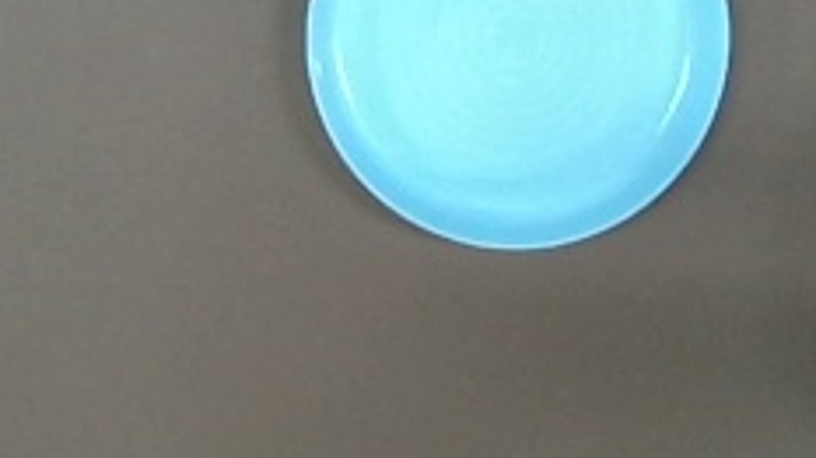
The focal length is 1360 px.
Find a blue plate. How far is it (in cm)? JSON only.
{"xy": [516, 5], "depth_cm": 60.8}
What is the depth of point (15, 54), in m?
0.60
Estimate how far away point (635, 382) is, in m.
0.62
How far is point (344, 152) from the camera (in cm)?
59.4
